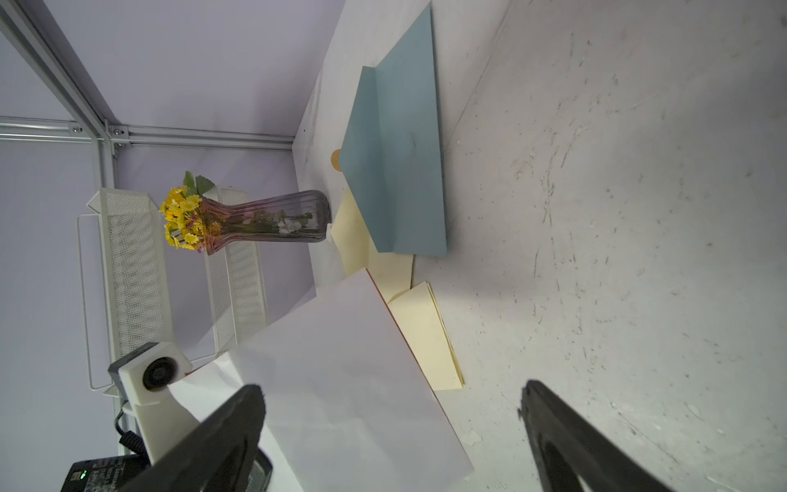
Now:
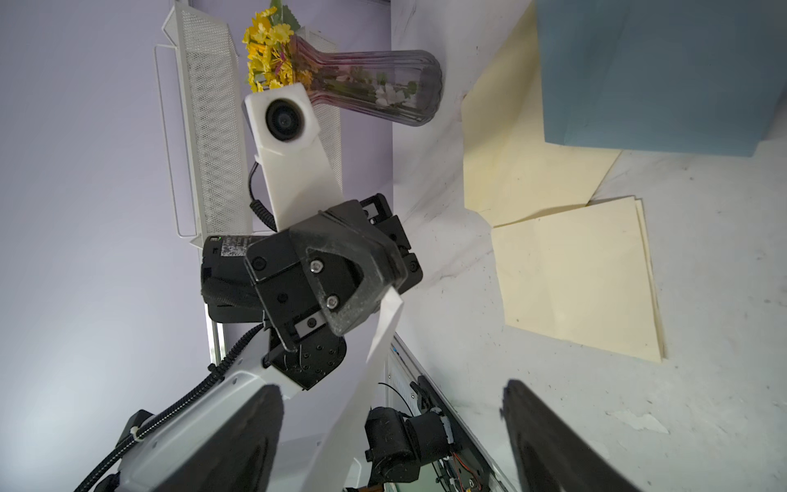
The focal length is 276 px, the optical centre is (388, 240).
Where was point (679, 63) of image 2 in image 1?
[418, 207]
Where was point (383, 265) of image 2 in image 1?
moved
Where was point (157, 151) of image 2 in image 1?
[72, 306]
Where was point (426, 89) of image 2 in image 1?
[321, 215]
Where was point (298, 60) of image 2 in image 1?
[207, 216]
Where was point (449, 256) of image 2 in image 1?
hidden
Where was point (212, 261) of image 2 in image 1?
moved
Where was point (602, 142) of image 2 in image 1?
[405, 249]
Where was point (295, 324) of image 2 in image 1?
moved
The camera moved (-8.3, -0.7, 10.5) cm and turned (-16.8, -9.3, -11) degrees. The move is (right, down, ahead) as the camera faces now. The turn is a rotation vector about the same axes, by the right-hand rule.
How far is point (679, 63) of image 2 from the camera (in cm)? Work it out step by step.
Match in image 1: (418, 207)
Lens distortion: small, but non-square pixels can throw off triangulation
Estimated depth ≈ 16.7 cm
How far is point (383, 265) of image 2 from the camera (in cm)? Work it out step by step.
Match in image 1: it moved, so can't triangulate
Estimated depth ≈ 10.8 cm
